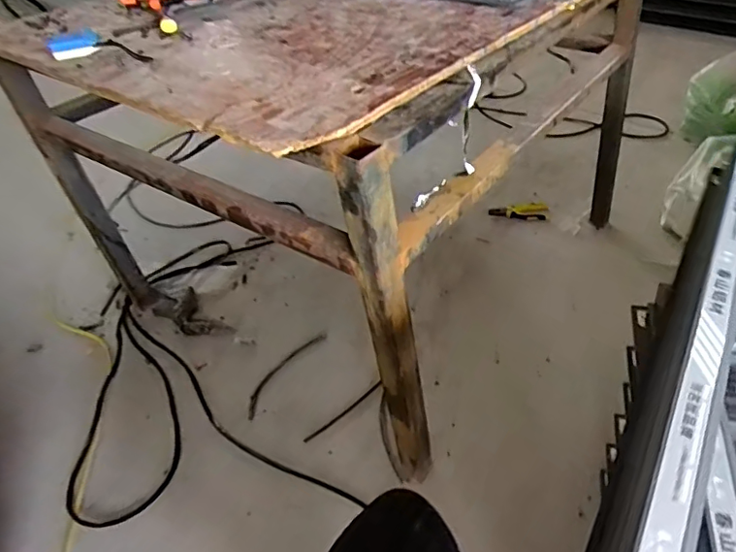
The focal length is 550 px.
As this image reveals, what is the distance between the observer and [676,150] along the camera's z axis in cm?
180.6

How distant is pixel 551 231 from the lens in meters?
1.603

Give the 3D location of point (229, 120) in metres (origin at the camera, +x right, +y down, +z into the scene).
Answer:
(-0.164, -0.192, 0.700)

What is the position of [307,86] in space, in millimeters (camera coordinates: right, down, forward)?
(-77, -256, 750)

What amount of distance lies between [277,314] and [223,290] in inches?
7.30

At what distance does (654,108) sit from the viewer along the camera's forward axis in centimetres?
196.2

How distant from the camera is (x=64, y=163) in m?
1.236

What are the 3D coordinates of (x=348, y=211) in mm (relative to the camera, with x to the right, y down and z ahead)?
(-20, -82, 695)

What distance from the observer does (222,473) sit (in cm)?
116.5

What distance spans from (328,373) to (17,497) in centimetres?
61.6

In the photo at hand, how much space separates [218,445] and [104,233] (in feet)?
1.964

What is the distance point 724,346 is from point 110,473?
1.145 metres

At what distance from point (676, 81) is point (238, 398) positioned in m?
2.115

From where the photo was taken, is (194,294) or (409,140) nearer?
(409,140)

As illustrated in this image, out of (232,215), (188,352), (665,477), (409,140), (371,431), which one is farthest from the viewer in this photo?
(188,352)

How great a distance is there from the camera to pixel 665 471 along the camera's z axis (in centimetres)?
40.0

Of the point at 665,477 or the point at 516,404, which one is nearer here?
the point at 665,477

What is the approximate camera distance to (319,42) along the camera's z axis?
2.914 ft

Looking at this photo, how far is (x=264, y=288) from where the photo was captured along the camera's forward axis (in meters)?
1.568

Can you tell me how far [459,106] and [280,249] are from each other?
1.001 m

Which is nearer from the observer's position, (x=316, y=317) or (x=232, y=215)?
(x=232, y=215)

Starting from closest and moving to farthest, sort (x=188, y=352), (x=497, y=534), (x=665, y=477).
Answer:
(x=665, y=477), (x=497, y=534), (x=188, y=352)

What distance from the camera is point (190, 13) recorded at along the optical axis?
1.109 metres
